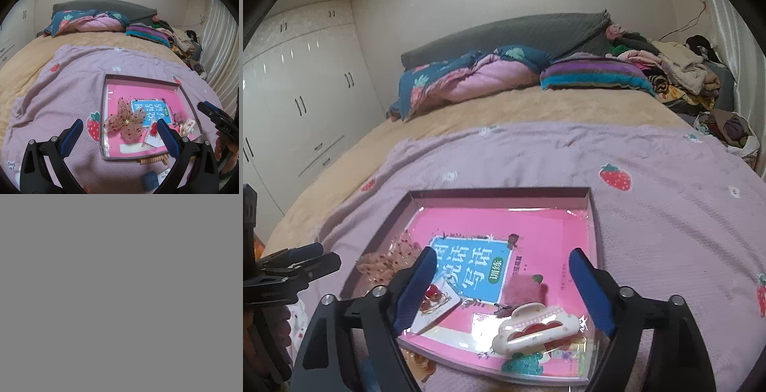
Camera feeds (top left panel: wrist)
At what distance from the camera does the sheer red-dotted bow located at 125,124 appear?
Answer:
18.5 cm
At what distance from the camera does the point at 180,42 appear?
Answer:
117.1 cm
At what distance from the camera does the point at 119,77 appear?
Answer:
28.4 cm
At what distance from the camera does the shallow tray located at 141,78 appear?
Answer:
29.4 cm
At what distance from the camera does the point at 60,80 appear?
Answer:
24.8 cm
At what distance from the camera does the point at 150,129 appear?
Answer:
20.0 cm
